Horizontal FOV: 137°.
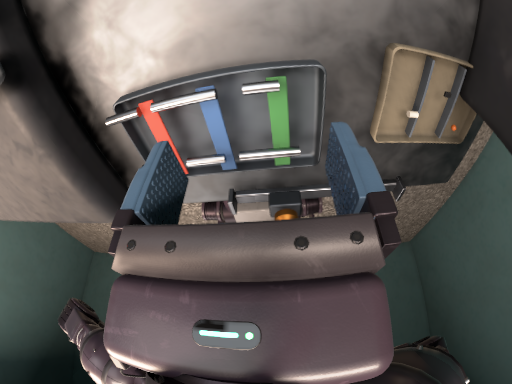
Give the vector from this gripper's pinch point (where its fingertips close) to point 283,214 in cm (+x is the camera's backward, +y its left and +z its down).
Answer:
(-17.3, -4.3, 5.6)

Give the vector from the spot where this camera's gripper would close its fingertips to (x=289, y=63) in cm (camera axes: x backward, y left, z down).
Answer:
(-4.8, -3.5, -9.8)

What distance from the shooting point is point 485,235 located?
1.114 metres

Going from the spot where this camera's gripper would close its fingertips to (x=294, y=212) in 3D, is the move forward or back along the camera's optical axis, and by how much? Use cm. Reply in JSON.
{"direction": "forward", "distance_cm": 17.8}

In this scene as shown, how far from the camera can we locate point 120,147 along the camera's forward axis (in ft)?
0.907

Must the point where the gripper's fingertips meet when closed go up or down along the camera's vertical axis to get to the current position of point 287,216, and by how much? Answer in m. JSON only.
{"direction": "down", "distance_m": 0.059}

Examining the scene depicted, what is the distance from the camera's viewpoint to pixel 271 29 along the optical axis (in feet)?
0.530

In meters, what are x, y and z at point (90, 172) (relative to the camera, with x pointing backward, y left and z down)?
(-0.237, 0.232, -0.027)

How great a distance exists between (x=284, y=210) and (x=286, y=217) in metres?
0.011

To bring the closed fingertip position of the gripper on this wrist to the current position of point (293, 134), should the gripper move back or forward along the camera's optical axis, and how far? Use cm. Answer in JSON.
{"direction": "forward", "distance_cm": 13.2}

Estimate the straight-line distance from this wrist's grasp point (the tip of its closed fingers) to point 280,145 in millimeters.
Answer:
127

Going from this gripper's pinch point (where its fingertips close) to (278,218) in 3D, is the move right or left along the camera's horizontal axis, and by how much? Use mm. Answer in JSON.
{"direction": "right", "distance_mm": 36}

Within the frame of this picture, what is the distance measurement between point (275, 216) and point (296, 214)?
31 millimetres

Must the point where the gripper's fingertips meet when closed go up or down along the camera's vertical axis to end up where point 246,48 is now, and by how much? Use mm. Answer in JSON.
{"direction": "up", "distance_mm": 117}

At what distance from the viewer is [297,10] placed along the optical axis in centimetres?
14.4

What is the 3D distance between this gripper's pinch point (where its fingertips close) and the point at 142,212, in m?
0.071

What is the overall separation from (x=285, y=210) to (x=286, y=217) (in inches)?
0.41

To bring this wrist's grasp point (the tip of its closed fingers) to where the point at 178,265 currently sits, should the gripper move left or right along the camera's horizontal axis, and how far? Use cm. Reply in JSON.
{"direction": "left", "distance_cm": 2.1}

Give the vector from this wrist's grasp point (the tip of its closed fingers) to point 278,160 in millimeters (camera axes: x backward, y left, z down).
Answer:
(-139, -32, -16)

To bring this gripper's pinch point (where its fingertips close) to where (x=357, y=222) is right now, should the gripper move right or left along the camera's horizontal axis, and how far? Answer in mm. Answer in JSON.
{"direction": "right", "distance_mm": 36}
